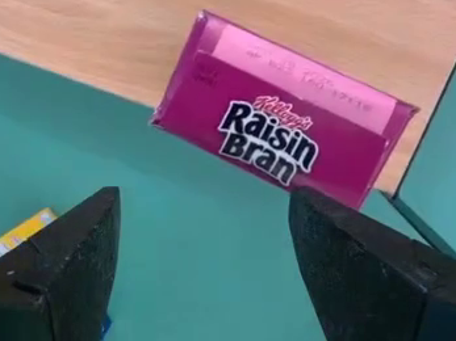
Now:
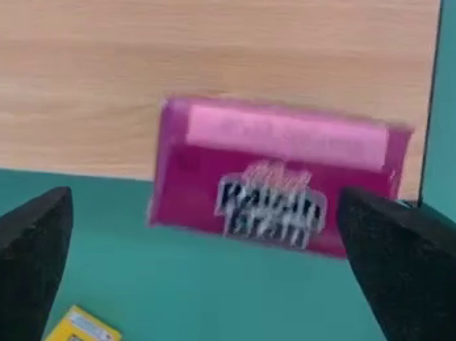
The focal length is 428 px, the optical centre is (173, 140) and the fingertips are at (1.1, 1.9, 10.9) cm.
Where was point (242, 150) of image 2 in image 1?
[261, 78]
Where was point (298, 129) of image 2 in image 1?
[316, 76]
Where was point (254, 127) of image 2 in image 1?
[277, 63]
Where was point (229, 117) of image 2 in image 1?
[257, 47]
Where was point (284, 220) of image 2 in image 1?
[277, 153]
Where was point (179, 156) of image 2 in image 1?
[201, 68]
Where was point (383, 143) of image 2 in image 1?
[388, 111]
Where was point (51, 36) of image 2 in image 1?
out of view
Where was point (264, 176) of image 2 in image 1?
[272, 109]
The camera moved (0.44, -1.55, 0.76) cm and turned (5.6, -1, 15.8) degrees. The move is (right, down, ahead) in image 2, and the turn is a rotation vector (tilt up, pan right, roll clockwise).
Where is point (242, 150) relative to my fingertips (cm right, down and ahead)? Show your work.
Match in image 1: (261, 78)
Lens distortion: small
Without the rotation = (261, 78) rotated by (-5.6, 1, -15.8) degrees = (253, 97)
Parallax in y = 97 - 150 = -53 px
Pixels from centre = 97 - 140 = -43 px
Depth = (focal length * move down - pixels from centre * move ahead) / parallax = (428 * (-1.55) - (-43) * 0.76) / (-53) = (-663.4 - (-32.68)) / (-53) = -630.72 / (-53) = 11.9 cm
Right of the camera = (x - centre x) * depth / focal length = (242 - 173) * 11.9 / 428 = 1.9 cm
Down from the camera = (y - centre y) * depth / focal length = (150 - 140) * 11.9 / 428 = 0.3 cm
From the fingertips = (right, down, depth) - fingertips = (1.9, 0.3, 11.9) - (1.1, 1.9, 10.9) = (0.8, -1.6, 1.0) cm
If I closed now, would that point be between the fingertips? maybe
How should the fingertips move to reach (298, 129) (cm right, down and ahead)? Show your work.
Match in image 1: (316, 76)
Lens distortion: small
Without the rotation = (316, 76) rotated by (-5.6, 1, -15.8) degrees = (305, 80)
Parallax in y = 80 - 129 = -49 px
Pixels from centre = 80 - 140 = -60 px
Depth = (focal length * move down - pixels from centre * move ahead) / parallax = (428 * (-1.55) - (-60) * 0.76) / (-49) = (-663.4 - (-45.6)) / (-49) = -617.8 / (-49) = 12.6 cm
Right of the camera = (x - centre x) * depth / focal length = (298 - 173) * 12.6 / 428 = 3.7 cm
Down from the camera = (y - centre y) * depth / focal length = (129 - 140) * 12.6 / 428 = -0.3 cm
From the fingertips = (right, down, depth) - fingertips = (3.7, -0.3, 12.6) - (1.1, 1.9, 10.9) = (2.6, -2.2, 1.7) cm
If I closed now, would that point be between the fingertips? no
